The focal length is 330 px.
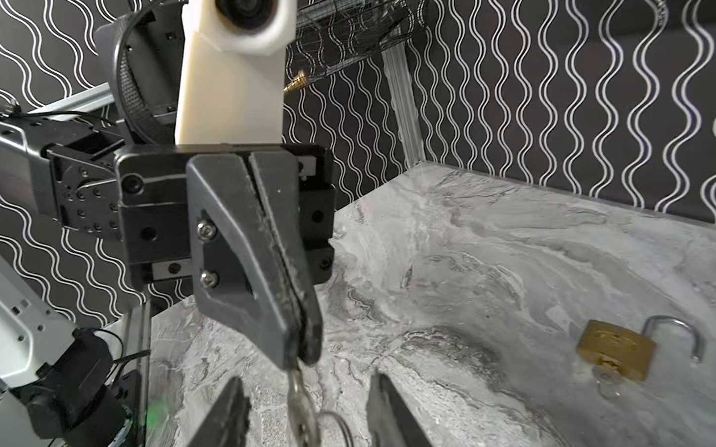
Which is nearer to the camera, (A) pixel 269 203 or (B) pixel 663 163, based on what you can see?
(A) pixel 269 203

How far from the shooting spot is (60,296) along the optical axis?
566 millimetres

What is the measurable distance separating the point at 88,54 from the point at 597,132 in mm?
828

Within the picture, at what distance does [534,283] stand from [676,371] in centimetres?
13.9

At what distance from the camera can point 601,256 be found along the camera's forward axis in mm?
472

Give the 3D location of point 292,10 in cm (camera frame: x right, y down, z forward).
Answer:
(-2.4, -7.1, 11.1)

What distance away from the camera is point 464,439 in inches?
13.09

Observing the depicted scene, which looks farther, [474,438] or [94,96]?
[94,96]

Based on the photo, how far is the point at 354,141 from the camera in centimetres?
82.5

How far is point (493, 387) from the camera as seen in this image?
0.37 m

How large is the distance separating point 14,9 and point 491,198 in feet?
2.75

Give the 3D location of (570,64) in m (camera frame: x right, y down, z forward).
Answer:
(0.317, -0.229, 0.548)

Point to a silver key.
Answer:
[304,409]

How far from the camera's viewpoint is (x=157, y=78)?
0.563 ft

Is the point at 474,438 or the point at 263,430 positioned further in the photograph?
the point at 263,430

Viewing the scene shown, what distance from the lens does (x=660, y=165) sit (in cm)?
52.1

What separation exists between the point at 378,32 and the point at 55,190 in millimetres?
629

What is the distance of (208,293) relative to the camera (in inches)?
4.99
